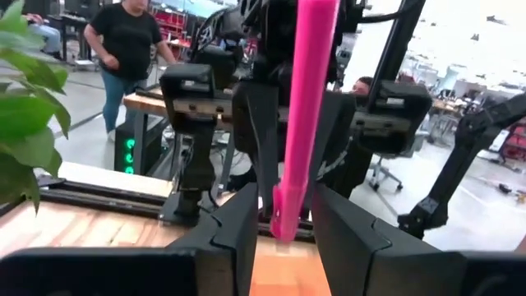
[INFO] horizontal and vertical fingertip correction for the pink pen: Right by 0.0 in and up by 1.0 in.
